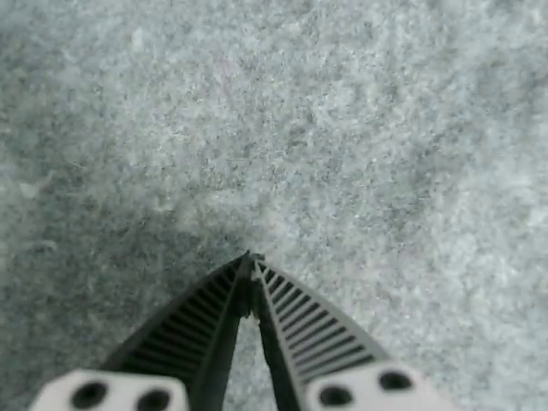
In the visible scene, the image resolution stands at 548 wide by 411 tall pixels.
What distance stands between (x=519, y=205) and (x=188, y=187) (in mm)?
113

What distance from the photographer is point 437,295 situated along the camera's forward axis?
0.129 m

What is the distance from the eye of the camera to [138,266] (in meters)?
0.131

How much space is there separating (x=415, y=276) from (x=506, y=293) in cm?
3.0

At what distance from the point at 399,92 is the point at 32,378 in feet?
0.519

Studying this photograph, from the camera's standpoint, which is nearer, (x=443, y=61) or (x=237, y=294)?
(x=237, y=294)

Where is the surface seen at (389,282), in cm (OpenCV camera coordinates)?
(3.9, 2.6, 12.9)

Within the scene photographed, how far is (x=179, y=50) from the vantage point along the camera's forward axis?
0.456ft

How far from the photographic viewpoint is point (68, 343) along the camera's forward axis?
5.08 inches

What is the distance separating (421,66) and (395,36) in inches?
0.56

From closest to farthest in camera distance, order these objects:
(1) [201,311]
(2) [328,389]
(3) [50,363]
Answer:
(2) [328,389]
(1) [201,311]
(3) [50,363]

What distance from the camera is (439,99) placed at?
0.136m

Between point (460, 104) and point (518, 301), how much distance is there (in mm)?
69

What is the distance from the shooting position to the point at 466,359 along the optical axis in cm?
12.6

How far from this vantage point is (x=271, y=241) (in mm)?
132

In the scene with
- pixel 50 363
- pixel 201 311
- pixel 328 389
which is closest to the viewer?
pixel 328 389

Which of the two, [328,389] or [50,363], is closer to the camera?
[328,389]

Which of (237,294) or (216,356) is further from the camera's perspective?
(237,294)

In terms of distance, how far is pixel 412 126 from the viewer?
0.135 metres

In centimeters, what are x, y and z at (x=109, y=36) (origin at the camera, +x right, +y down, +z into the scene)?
(-5.9, -6.1, 14.0)

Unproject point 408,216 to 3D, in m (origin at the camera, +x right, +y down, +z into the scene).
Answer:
(0.046, 0.004, 0.132)

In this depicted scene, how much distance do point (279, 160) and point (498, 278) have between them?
0.083 meters

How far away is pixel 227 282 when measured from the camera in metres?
0.116
